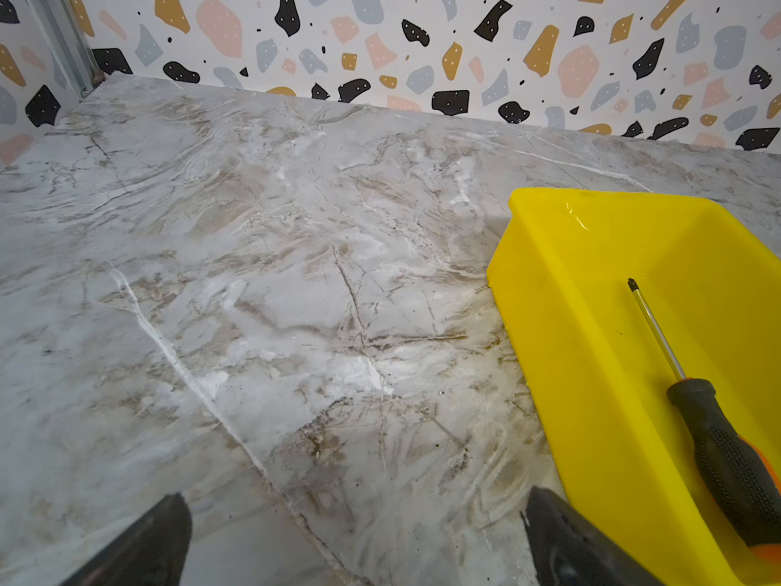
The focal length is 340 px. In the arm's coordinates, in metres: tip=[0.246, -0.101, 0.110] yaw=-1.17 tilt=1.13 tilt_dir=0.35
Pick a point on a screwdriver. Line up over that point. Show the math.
Screwdriver: at (735, 470)
Going straight down, the gripper lands at: (335, 558)
Offset right in the image ≈ 0.226 m
Offset up in the image ≈ 0.036 m
Image right, in the arm's axes = (cos(yaw), sin(yaw)) = (cos(-1.17), sin(-1.17)) = (0.390, -0.921)
Image up, in the arm's axes = (-sin(yaw), cos(yaw)) = (0.921, 0.390)
Move = offset right * image right + offset up * image up = 0.226 * (0.390, -0.921) + 0.036 * (0.921, 0.390) = (0.121, -0.194) m
Target = tip + move = (0.246, -0.101) + (0.121, -0.194) = (0.367, -0.295) m
Length of the move = sqrt(0.121^2 + (-0.194)^2) = 0.229 m
Lined up to begin with (within 0.02 m)? 0.229 >= 0.02, so no
